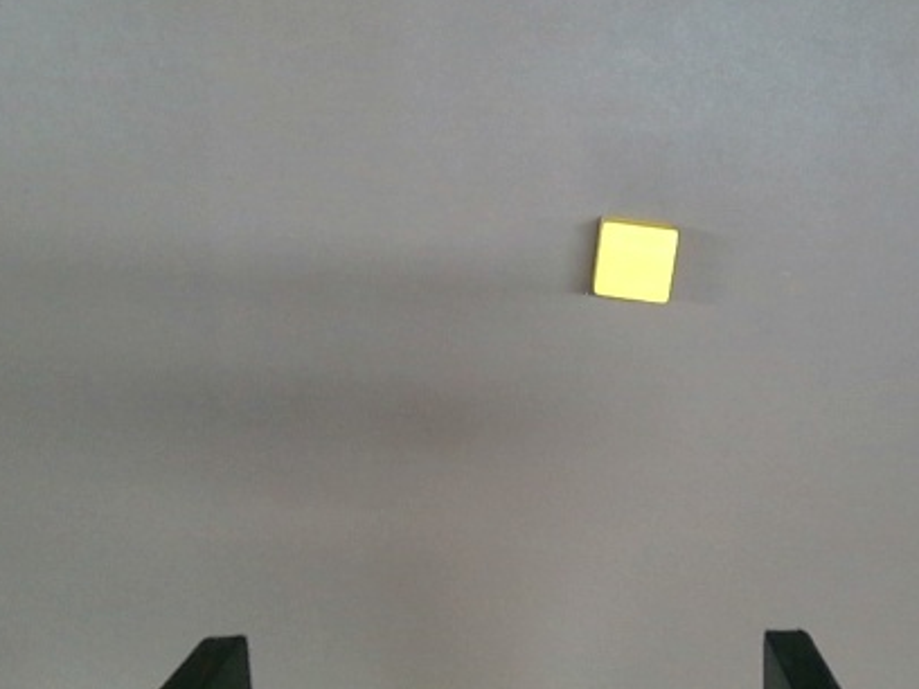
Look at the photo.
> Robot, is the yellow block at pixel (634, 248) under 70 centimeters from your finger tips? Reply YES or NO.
YES.
